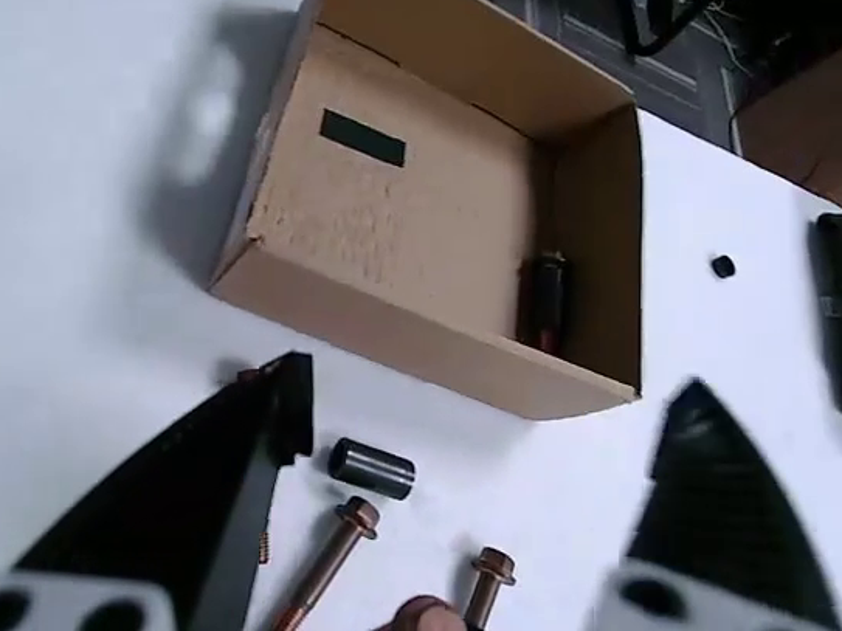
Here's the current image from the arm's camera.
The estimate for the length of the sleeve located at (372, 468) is four centimetres.
